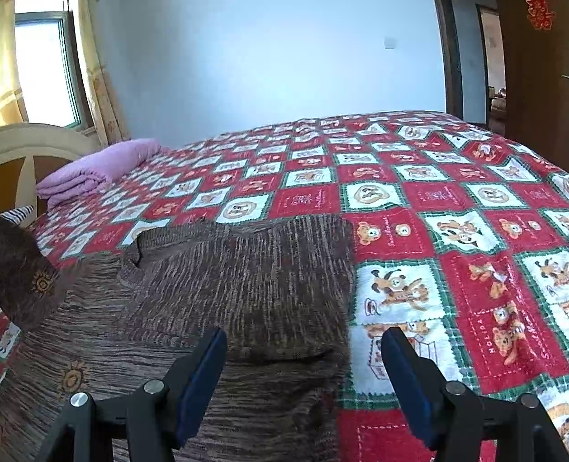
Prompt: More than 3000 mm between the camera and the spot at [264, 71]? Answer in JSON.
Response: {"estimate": false}

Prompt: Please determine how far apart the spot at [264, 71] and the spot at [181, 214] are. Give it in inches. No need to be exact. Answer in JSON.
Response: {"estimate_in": 69}

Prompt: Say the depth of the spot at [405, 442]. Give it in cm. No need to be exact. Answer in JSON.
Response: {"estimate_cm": 11}

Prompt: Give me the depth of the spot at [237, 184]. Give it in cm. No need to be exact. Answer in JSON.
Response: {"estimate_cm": 53}

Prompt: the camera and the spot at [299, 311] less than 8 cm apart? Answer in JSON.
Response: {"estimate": false}

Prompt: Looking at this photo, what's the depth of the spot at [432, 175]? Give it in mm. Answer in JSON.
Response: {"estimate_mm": 410}

